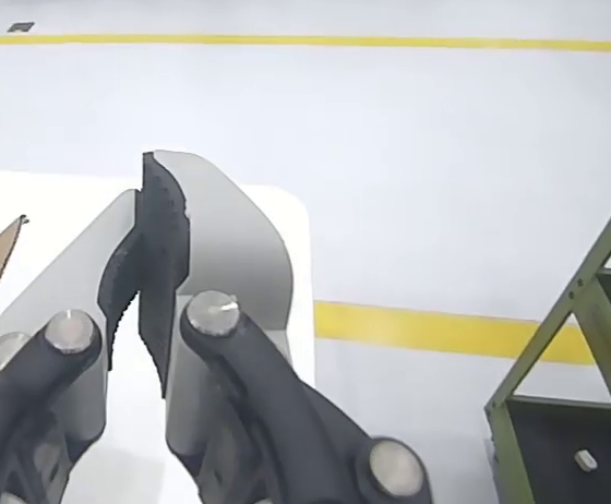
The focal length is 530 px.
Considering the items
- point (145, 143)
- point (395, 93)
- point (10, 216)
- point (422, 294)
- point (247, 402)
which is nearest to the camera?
point (247, 402)

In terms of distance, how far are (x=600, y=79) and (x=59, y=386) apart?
2397 mm

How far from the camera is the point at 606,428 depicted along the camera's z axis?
102.6 centimetres

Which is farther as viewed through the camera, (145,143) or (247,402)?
(145,143)

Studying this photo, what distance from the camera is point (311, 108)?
71.79 inches

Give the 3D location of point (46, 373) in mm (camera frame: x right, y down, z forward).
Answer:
(-40, 20, 76)

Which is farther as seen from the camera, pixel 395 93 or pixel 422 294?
pixel 395 93

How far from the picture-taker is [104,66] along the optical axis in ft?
6.315

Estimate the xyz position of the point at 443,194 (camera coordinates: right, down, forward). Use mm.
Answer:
(362, -155, 1583)

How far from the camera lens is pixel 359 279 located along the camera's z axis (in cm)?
134.1

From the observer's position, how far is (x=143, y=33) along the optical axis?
7.015ft

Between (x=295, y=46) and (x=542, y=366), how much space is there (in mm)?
1478

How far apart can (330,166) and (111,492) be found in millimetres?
1338

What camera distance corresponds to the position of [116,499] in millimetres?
365

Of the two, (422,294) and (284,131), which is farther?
(284,131)

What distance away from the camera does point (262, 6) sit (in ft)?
7.831

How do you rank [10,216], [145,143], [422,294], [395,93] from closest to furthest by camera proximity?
1. [10,216]
2. [422,294]
3. [145,143]
4. [395,93]

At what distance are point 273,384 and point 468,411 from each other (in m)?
1.145

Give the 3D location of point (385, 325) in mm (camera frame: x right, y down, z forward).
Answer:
(161, 165, 1261)

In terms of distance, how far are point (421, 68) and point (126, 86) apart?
1.116 m

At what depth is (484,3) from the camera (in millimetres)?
2538

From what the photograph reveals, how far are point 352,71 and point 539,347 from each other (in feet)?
4.575

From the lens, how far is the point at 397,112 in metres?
1.852
